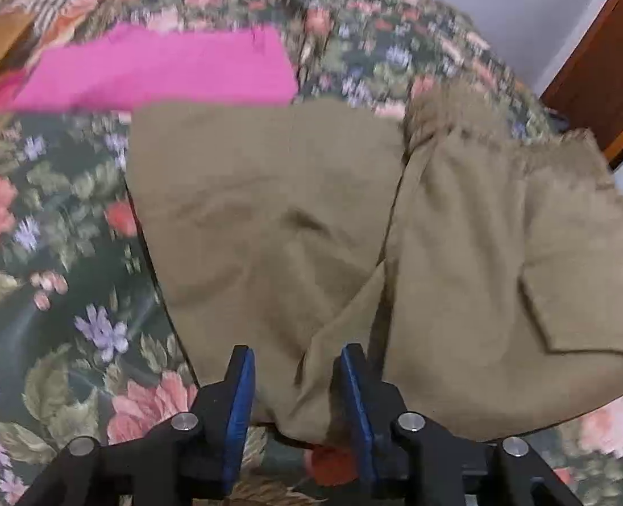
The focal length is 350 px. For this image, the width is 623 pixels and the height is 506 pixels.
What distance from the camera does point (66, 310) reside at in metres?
0.127

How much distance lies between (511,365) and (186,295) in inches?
5.30

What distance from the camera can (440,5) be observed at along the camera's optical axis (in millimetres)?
532

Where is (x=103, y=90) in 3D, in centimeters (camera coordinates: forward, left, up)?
(21.4, 15.9, 12.8)

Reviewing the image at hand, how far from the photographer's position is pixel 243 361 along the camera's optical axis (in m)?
0.102

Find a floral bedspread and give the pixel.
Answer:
(13,300)

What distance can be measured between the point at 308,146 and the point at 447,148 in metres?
0.071

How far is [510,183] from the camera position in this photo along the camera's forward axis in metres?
0.154

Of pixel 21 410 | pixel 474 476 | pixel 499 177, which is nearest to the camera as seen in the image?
pixel 474 476

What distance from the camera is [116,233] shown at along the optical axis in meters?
0.157

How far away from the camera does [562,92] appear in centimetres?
166.8

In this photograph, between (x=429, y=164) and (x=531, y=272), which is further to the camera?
(x=429, y=164)

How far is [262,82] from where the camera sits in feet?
0.876

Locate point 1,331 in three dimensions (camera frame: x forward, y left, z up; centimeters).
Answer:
(10.4, 13.4, -3.2)

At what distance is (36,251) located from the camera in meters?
0.128

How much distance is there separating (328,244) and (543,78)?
8.509 ft

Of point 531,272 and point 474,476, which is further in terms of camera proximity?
point 531,272

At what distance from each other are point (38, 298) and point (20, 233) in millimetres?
39
